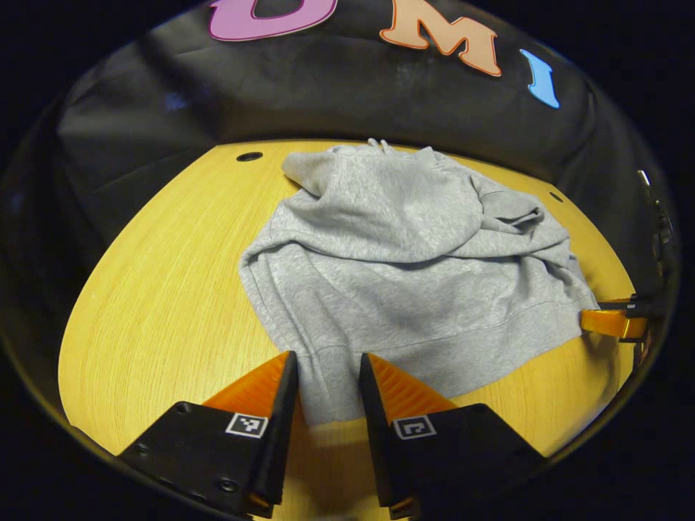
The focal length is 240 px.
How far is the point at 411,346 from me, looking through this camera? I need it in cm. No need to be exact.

Depth: 15 cm.

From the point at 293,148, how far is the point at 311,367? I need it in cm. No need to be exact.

approx 48 cm

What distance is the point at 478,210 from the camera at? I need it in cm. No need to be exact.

Estimated at 24 cm.

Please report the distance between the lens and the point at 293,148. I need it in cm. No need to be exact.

I'd say 44 cm.

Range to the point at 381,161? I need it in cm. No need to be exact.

The camera is 22 cm from the point at 381,161.

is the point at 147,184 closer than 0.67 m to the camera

yes

